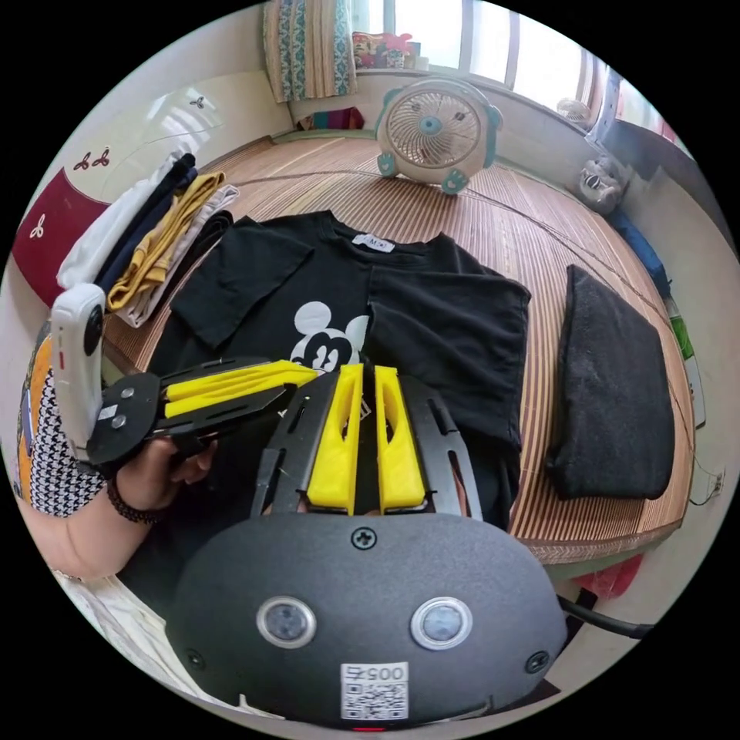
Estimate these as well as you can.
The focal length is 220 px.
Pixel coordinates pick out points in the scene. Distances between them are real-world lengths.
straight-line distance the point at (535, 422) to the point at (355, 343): 0.254 m
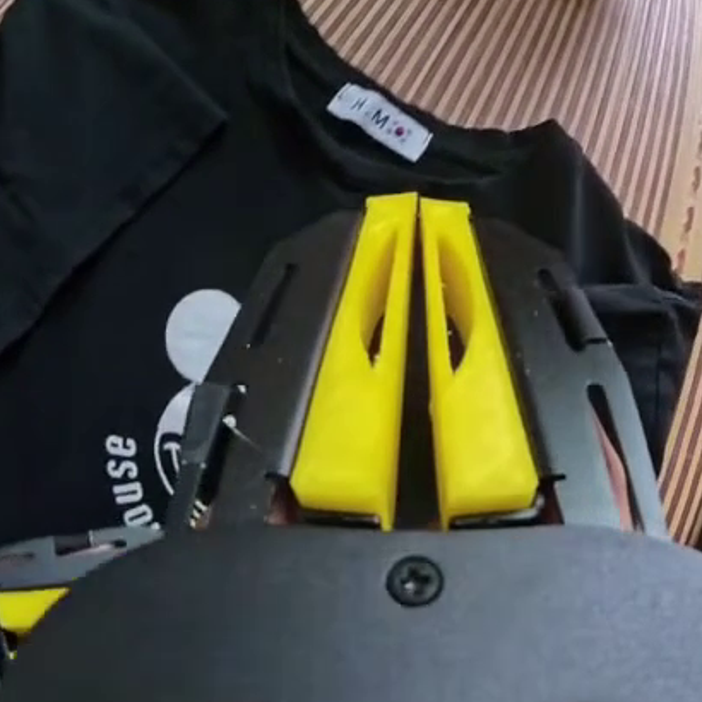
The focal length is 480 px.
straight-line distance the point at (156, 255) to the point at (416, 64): 0.227 m
